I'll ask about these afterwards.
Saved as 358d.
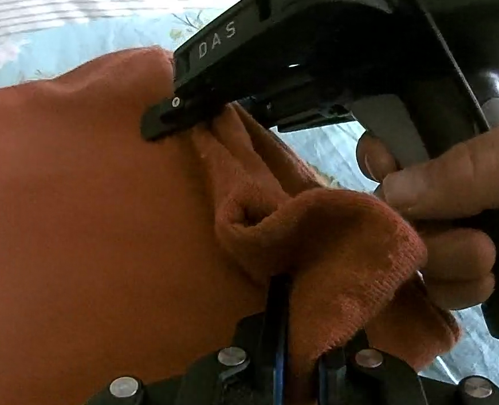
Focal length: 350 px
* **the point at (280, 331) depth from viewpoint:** 8.7cm.
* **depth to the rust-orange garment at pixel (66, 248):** 14.2cm.
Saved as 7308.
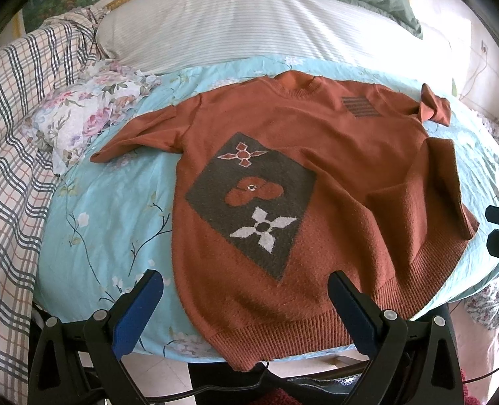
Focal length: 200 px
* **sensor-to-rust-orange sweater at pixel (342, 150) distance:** 29.3cm.
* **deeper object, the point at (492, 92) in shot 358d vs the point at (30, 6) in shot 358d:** The point at (30, 6) in shot 358d.
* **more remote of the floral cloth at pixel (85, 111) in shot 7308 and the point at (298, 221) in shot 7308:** The floral cloth at pixel (85, 111) in shot 7308.
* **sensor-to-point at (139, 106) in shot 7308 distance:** 46.5cm.
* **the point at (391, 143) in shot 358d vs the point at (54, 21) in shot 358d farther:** The point at (54, 21) in shot 358d.
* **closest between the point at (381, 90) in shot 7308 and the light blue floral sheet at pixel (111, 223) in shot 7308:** The light blue floral sheet at pixel (111, 223) in shot 7308.
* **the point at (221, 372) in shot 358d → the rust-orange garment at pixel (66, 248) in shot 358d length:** 10.3cm.
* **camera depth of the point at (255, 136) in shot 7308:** 32.3cm.
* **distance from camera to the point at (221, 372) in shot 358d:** 7.2cm.
